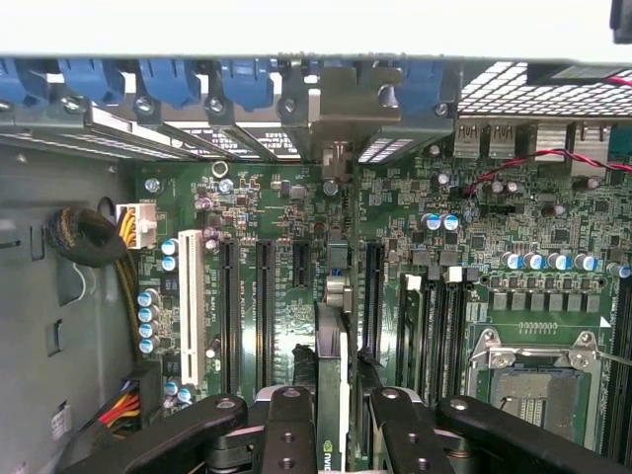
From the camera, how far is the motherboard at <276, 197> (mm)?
217 mm
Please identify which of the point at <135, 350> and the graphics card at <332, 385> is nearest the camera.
the graphics card at <332, 385>
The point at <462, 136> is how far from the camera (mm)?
195 mm
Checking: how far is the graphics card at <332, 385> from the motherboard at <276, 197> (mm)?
114 mm
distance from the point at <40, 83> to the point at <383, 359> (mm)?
198 mm
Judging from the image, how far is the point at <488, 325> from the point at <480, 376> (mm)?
31 mm
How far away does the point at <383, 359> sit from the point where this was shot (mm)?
223 mm
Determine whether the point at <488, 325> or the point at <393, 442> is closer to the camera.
the point at <393, 442>
